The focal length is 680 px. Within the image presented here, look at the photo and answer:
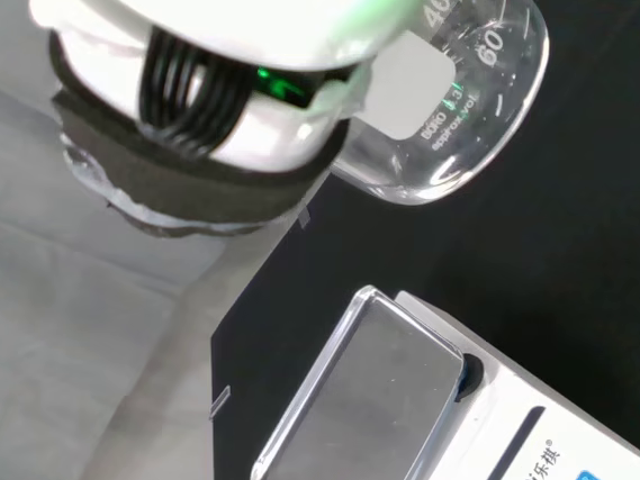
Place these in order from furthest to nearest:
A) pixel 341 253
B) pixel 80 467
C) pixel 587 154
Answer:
pixel 80 467 > pixel 341 253 > pixel 587 154

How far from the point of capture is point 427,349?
44.2 cm

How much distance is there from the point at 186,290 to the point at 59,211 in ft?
0.852

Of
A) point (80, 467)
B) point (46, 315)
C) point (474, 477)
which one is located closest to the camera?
point (474, 477)

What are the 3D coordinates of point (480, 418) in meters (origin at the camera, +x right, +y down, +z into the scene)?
(0.090, 0.101, 0.390)

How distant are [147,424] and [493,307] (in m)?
1.012

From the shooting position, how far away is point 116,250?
1.155 m

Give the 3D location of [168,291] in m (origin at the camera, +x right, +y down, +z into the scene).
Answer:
(-0.268, 0.092, 1.211)

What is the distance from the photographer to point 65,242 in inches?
44.47

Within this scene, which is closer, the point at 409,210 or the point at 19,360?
the point at 409,210

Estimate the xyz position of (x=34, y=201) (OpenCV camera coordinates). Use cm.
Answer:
(-45.3, -6.1, 109.1)

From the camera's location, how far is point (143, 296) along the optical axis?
3.946 ft

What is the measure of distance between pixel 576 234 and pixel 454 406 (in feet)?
0.533

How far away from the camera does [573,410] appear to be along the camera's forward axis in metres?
0.364

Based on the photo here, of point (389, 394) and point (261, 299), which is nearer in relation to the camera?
point (389, 394)

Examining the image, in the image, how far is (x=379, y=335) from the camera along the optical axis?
1.623ft

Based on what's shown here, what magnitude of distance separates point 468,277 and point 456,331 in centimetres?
11.8

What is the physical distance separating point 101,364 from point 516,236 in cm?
92.1

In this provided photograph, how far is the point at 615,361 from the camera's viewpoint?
41.0 cm

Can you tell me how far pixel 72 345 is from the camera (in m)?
1.210

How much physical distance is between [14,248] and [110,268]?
6.02 inches

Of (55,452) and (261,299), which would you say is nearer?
(261,299)

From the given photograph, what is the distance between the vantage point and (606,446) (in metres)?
0.346
